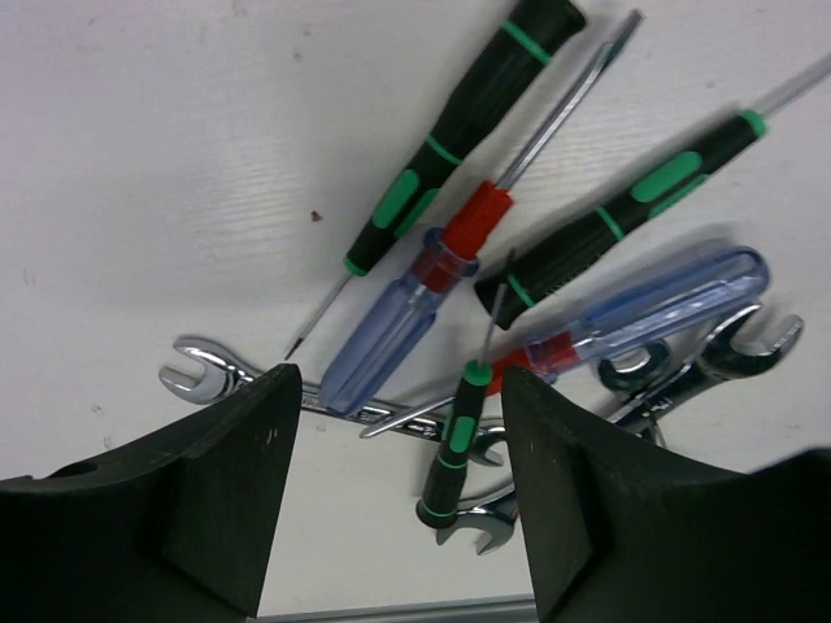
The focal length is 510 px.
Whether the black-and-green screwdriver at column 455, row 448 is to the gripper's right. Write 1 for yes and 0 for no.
1
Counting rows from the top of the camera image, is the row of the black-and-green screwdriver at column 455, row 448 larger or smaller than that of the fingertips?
larger
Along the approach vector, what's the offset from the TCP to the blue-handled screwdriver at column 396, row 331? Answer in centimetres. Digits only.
2.4
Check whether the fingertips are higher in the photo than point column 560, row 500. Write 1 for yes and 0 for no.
1
